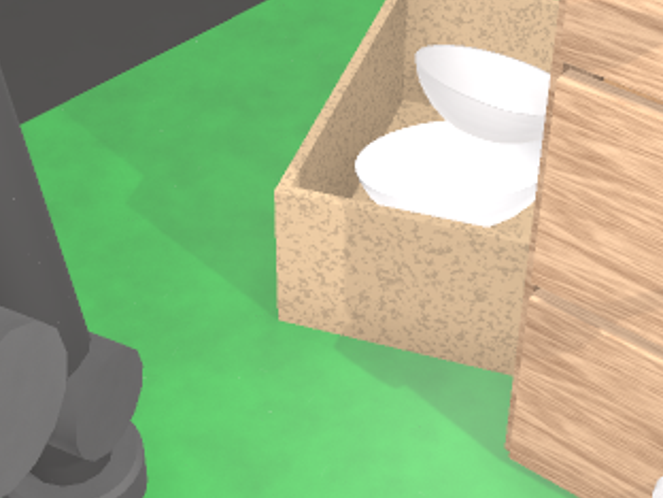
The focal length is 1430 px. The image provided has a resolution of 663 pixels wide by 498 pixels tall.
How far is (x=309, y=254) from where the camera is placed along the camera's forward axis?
0.996 meters

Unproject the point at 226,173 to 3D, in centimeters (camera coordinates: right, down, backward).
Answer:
(-8.7, -6.2, -118.0)

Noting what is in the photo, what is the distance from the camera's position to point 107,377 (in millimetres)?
835

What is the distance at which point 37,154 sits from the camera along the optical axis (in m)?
1.200

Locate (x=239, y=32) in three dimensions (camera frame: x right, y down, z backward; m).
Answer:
(-0.087, -0.202, -1.342)

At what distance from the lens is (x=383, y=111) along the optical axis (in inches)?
46.97

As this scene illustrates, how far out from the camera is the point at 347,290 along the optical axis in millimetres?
1006

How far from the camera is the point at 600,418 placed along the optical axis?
0.863 metres

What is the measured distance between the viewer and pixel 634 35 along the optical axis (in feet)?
2.306

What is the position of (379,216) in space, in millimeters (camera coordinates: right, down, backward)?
(31, -22, -953)

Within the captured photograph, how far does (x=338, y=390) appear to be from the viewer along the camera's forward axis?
995mm

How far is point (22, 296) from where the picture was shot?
75.8 cm
